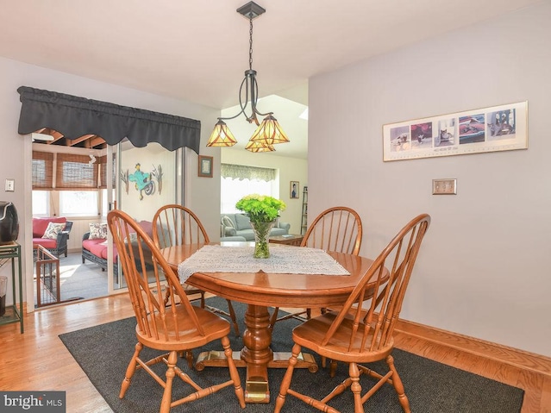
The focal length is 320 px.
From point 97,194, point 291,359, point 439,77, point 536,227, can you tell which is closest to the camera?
point 291,359

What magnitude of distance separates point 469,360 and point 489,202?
1.07m

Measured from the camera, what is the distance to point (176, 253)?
79.9 inches

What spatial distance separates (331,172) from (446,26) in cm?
144

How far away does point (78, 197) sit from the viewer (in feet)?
22.4

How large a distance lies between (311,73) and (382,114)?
0.86m

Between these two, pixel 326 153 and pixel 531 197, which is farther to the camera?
pixel 326 153

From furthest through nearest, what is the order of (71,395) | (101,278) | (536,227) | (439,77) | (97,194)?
(97,194), (101,278), (439,77), (536,227), (71,395)

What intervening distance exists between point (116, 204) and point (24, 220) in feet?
2.74

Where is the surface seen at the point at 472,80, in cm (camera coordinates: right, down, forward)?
(141, -90, 231)

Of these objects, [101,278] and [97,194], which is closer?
[101,278]

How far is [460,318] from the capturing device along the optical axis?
2.38 m

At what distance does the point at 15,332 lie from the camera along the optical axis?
2485mm

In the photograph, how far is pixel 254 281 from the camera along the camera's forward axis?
4.68 feet

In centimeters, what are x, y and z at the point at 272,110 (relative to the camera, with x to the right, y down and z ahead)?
(-5, -181, 612)

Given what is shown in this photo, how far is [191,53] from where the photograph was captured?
8.97 ft

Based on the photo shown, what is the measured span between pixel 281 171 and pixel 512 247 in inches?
278

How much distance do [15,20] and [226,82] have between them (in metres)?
1.73

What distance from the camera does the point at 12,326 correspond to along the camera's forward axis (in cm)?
261

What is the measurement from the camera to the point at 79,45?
259 centimetres

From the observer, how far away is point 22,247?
2893 mm

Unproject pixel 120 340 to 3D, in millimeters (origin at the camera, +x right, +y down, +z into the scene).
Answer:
(-1138, 979, 2363)

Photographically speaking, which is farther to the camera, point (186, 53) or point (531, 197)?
point (186, 53)
